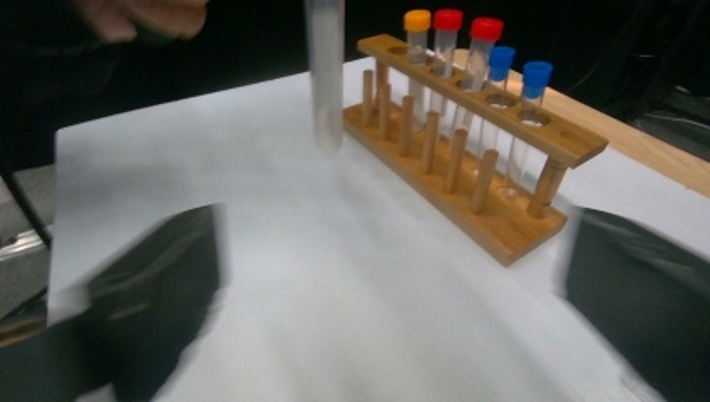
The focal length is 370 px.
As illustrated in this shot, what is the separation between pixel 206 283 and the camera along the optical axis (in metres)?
0.074

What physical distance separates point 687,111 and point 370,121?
1.940 m

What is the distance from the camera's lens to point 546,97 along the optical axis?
49.3 cm

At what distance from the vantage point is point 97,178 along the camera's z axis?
347 millimetres

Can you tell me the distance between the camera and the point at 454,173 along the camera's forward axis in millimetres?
287

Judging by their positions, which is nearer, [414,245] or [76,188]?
[414,245]

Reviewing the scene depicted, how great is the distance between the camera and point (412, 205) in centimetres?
31.4

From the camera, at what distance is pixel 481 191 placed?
26.8 centimetres

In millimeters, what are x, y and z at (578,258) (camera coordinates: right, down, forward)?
(47, 12, 76)

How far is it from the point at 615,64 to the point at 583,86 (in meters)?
0.115

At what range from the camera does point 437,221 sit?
0.982 ft

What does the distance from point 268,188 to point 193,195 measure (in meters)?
0.068

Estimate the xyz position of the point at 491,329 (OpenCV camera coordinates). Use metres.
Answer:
(0.087, 0.082, 0.229)

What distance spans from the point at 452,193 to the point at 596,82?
1.413 metres

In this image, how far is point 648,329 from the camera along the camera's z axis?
0.063 m

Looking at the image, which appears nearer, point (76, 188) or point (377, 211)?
point (377, 211)

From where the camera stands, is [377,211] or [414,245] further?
[377,211]

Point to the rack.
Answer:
(469, 159)
